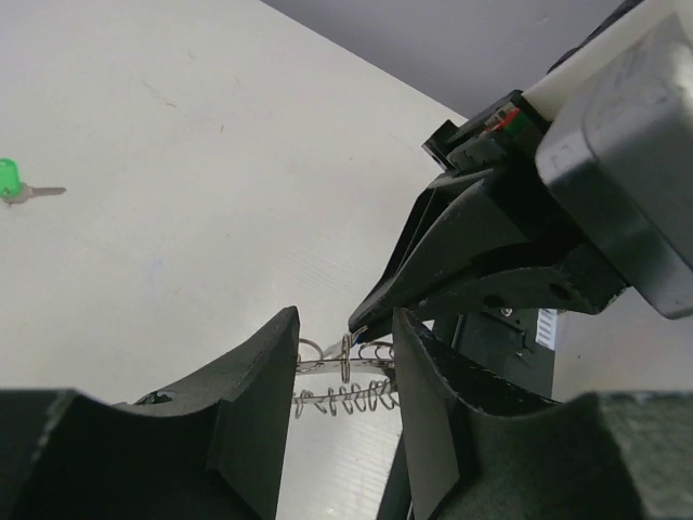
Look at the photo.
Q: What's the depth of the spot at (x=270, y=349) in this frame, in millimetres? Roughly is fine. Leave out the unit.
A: 102
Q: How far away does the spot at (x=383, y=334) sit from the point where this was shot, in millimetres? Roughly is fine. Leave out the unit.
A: 201
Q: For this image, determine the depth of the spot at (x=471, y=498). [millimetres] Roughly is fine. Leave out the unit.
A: 62
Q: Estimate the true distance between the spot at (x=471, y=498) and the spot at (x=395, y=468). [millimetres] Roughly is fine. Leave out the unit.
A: 394
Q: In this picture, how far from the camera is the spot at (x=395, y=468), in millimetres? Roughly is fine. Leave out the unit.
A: 419
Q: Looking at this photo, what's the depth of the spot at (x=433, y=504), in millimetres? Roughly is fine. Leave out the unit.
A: 80
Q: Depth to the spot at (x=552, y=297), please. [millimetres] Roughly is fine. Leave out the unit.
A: 136
